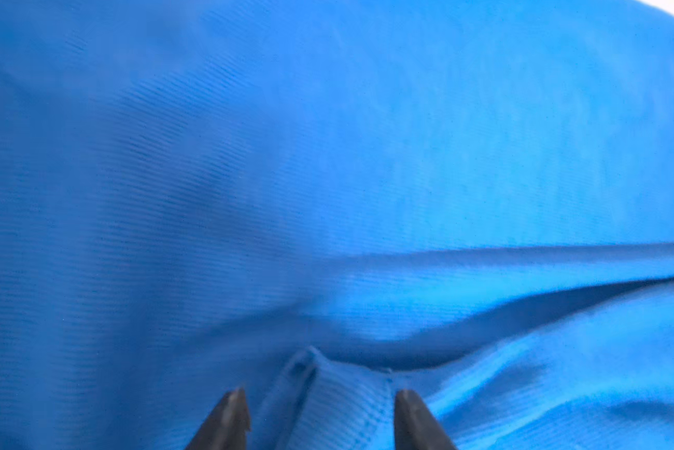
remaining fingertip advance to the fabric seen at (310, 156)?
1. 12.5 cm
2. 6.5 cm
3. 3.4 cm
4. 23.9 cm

2

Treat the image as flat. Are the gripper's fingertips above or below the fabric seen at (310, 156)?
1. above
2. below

2

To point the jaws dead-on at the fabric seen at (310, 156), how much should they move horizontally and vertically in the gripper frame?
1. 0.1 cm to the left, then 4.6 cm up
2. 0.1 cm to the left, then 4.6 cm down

1

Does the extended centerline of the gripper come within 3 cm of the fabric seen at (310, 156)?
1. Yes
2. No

2

